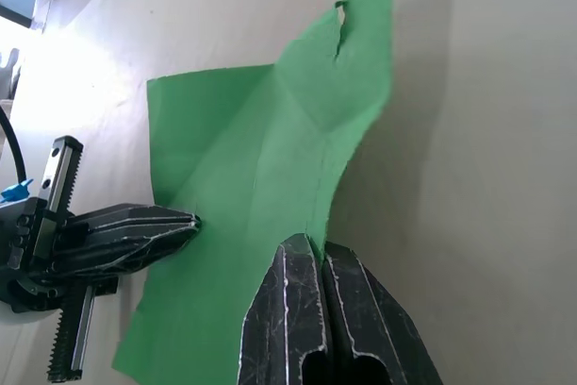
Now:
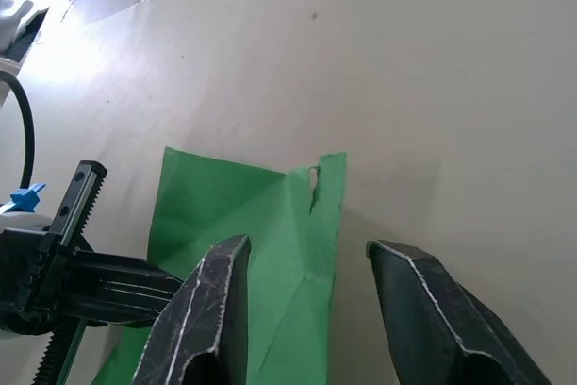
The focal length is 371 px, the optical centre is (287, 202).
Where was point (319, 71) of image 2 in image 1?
out of view
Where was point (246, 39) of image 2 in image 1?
out of view
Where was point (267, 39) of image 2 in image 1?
out of view
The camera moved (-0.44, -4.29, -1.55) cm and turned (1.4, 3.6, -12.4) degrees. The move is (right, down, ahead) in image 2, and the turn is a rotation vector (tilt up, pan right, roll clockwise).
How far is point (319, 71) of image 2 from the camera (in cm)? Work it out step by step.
Match in image 1: out of view, so can't triangulate
Depth ≈ 19.5 cm
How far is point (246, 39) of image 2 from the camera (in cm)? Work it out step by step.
Match in image 1: out of view, so can't triangulate
Depth ≈ 24.8 cm
